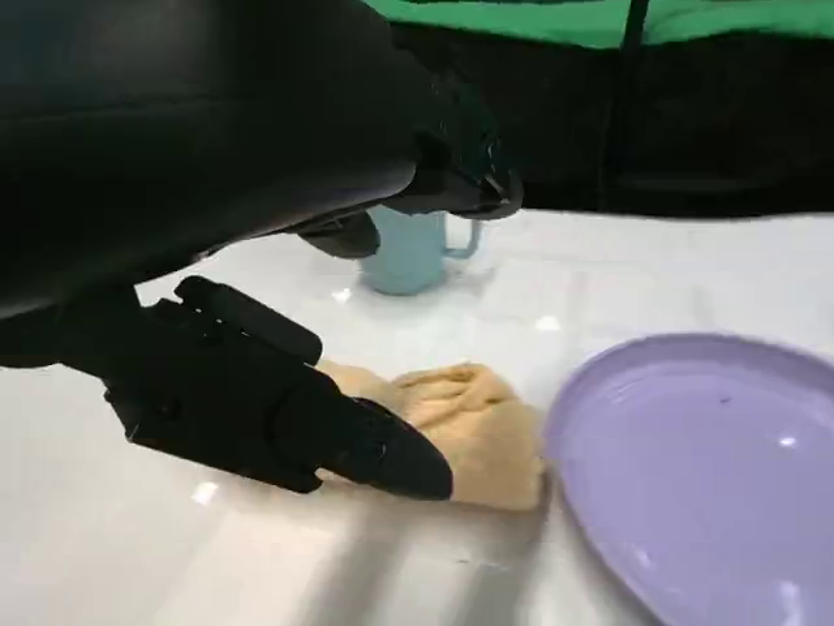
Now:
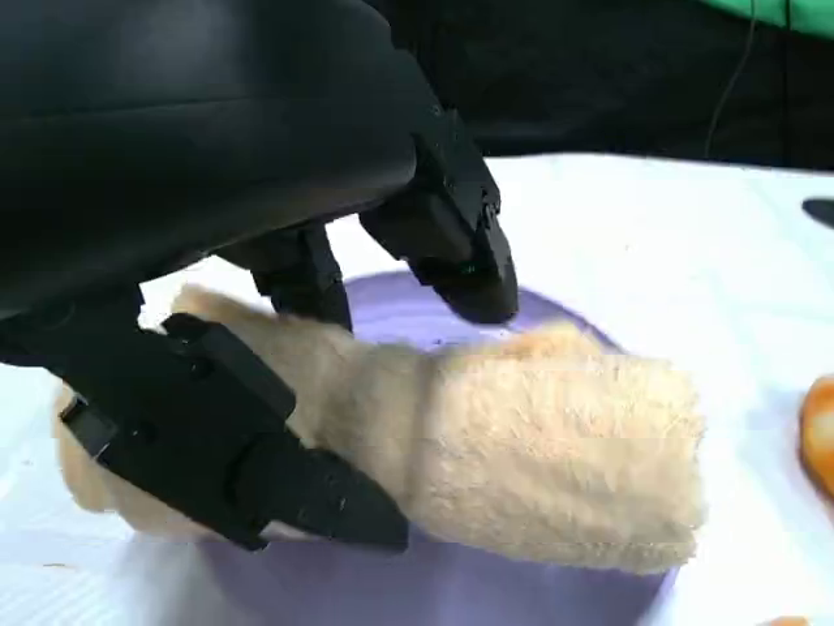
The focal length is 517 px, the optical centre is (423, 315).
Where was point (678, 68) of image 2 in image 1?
out of view
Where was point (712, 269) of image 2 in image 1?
out of view
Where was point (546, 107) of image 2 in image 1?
[746, 159]
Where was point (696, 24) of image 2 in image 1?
out of view
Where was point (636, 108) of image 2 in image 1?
out of view
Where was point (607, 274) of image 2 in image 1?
out of view
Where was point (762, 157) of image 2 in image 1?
out of view
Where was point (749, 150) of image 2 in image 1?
out of view
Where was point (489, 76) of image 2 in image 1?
[683, 131]
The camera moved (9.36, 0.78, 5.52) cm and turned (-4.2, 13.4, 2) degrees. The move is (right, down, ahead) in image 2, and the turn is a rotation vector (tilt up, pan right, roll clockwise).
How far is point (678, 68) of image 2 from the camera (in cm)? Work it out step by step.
Match in image 1: out of view, so can't triangulate
Estimated depth ≈ 64.6 cm
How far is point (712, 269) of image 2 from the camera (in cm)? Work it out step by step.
Match in image 1: out of view, so can't triangulate
Estimated depth ≈ 33.3 cm
